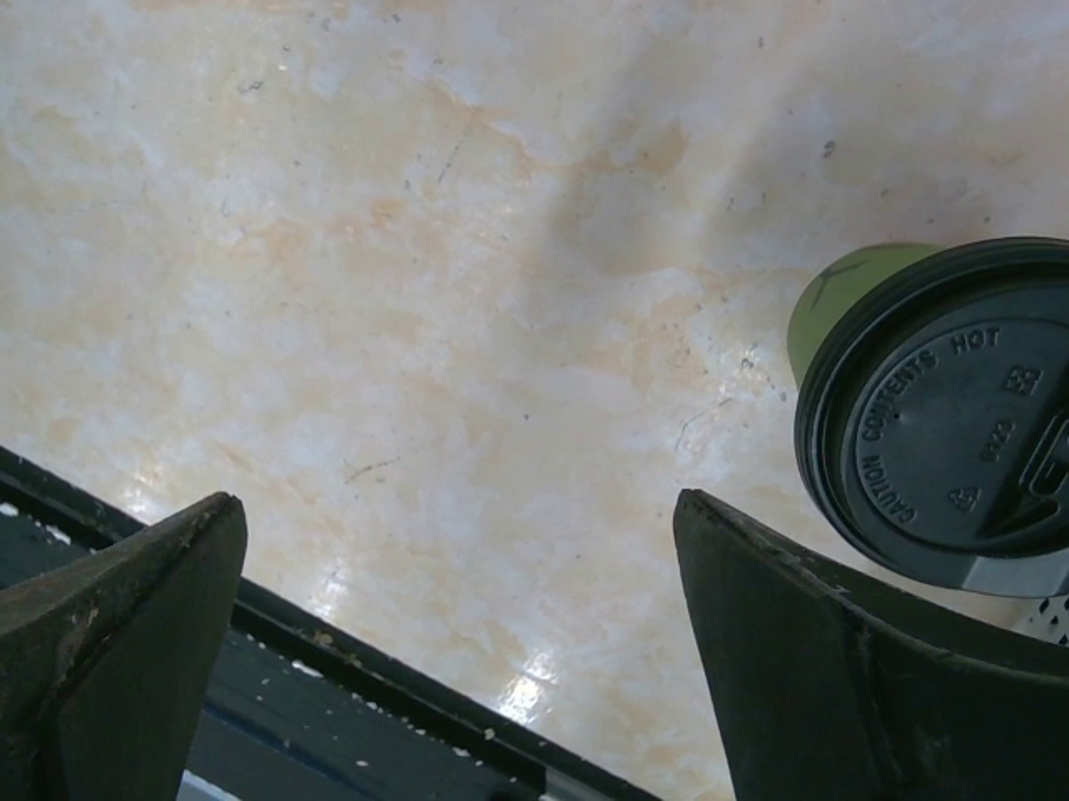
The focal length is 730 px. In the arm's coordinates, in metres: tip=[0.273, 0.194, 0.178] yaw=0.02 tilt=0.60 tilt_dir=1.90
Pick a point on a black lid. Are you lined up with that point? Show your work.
Black lid: at (991, 404)
Spot straight below the gripper: (545, 340)
Error right in the image ≈ 0.116 m
Error up in the image ≈ 0.016 m (measured in the arm's xy plane; from this camera angle, the point appears below the landing spot)
Image right, in the arm's axes = (cos(yaw), sin(yaw)) = (cos(0.02), sin(0.02)) = (1.000, 0.020)
Image up, in the arm's axes = (-sin(yaw), cos(yaw)) = (-0.020, 1.000)
Move = error right × image right + error up × image up = 0.116 × (1.000, 0.020) + 0.016 × (-0.020, 1.000) = (0.116, 0.018) m
Goal = tip + move = (0.273, 0.194) + (0.116, 0.018) = (0.389, 0.212) m
Distance to move = √(0.116² + 0.018²) = 0.117 m
Lined up (within 0.02 m)? 0.117 ≥ 0.02, so no
